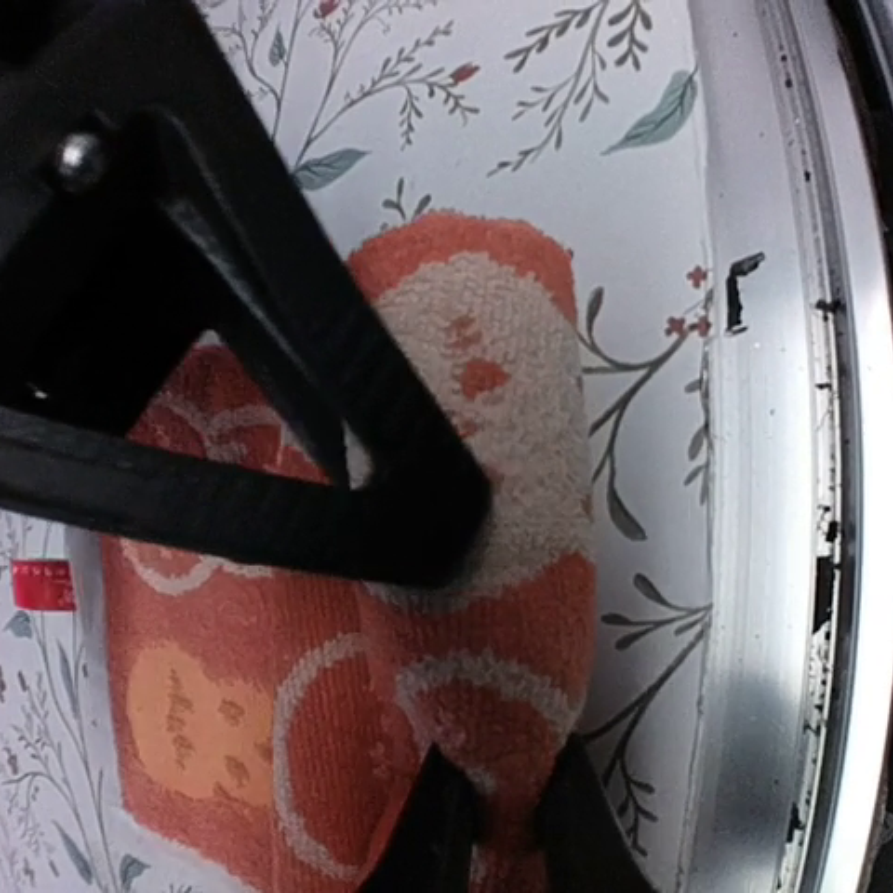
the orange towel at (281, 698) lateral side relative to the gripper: left
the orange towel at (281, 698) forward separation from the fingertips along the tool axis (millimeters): 11
